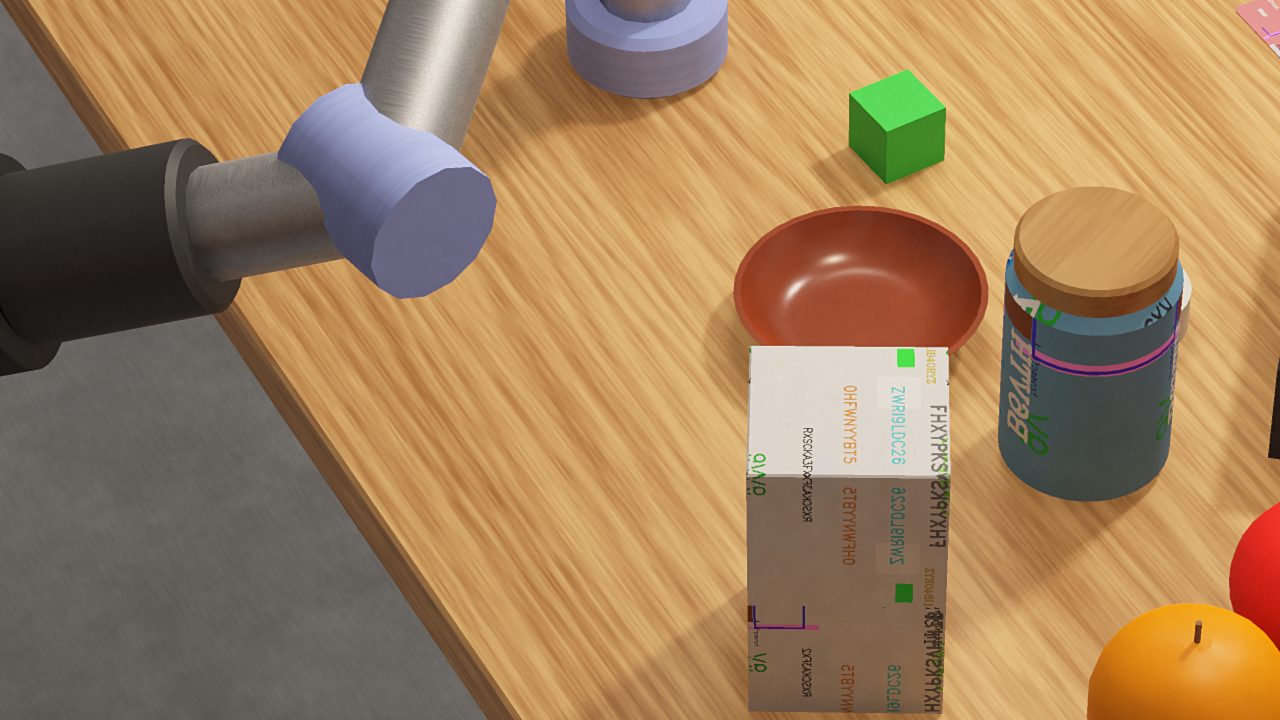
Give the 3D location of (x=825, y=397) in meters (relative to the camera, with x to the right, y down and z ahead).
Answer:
(0.070, 0.014, 1.634)

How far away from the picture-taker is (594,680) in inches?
67.36

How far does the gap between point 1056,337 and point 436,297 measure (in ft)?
0.988

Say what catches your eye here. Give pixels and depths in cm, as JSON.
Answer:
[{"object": "block", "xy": [897, 126], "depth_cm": 190.0}, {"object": "bowl", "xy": [861, 282], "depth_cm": 186.8}]

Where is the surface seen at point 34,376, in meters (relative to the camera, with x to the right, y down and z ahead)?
(-0.448, 0.012, 3.213)

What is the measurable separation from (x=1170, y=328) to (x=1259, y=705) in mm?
179

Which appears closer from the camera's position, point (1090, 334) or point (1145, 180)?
point (1090, 334)

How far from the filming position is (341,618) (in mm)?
3029

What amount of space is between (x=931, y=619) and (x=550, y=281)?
0.300 metres

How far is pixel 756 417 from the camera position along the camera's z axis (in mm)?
1627

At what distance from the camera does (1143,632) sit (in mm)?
1630

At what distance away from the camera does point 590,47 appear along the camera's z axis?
195.2 cm

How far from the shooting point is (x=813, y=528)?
1.624 m

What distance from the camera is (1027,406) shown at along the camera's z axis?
174.6cm

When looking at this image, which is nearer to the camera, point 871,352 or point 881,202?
point 871,352

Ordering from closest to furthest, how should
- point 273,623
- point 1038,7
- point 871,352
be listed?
point 871,352 < point 1038,7 < point 273,623

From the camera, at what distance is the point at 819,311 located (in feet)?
6.086

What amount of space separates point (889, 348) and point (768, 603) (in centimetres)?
10.7
